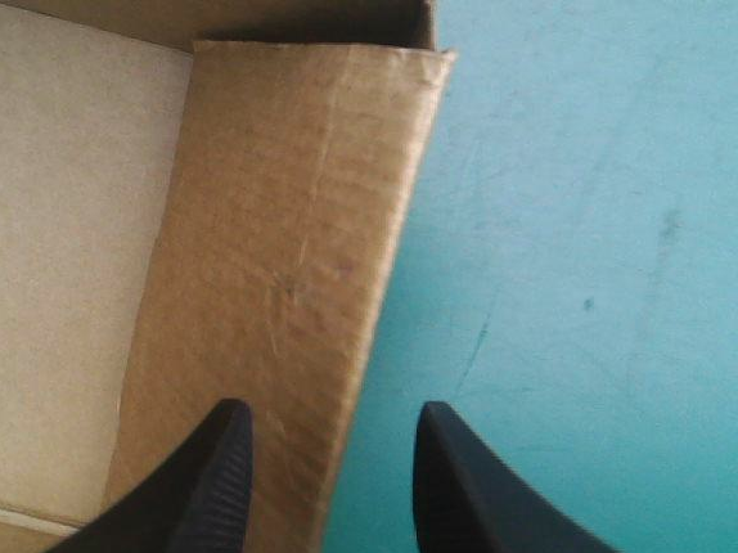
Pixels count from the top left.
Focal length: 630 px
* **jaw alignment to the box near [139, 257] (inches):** left by 2.6, up by 0.1
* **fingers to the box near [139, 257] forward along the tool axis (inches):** 4.1
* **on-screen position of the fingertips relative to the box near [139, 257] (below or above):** below
